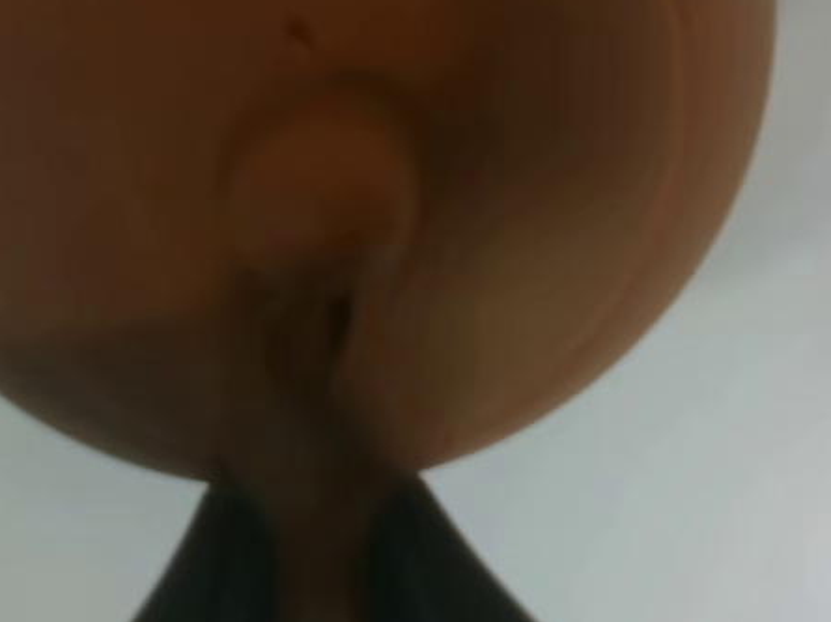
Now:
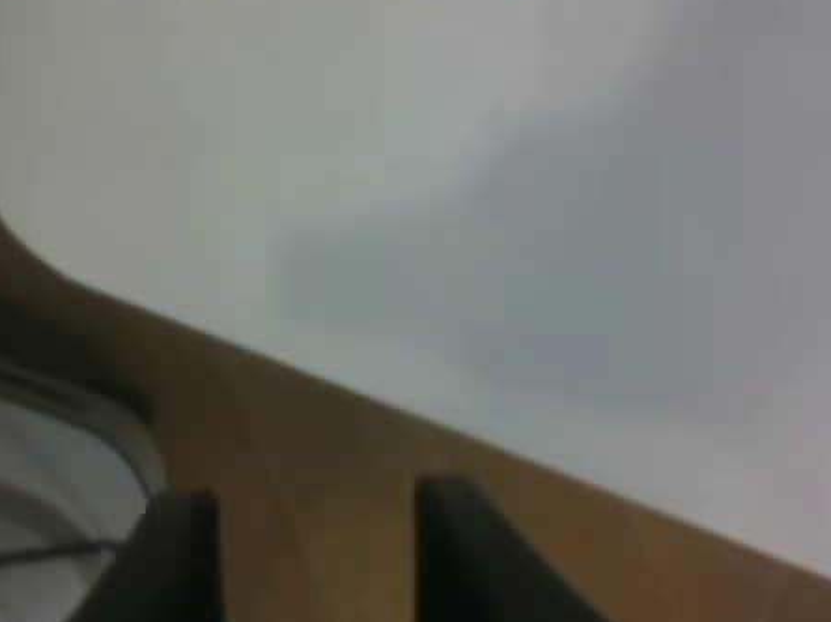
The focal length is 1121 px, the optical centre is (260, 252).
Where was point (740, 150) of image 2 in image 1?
out of view
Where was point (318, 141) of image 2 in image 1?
out of view
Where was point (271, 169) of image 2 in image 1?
out of view
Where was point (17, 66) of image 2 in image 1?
out of view
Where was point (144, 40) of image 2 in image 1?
out of view
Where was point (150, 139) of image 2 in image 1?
out of view
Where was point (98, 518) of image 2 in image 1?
out of view
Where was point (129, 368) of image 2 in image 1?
out of view
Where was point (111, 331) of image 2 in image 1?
out of view
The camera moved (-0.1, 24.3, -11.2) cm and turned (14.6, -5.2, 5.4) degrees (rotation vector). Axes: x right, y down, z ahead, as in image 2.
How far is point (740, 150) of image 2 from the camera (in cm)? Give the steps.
In image 1: out of view, so can't triangulate
Estimated depth ~ 29.6 cm
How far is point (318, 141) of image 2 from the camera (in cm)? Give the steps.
In image 1: out of view, so can't triangulate
Estimated depth ~ 29.7 cm
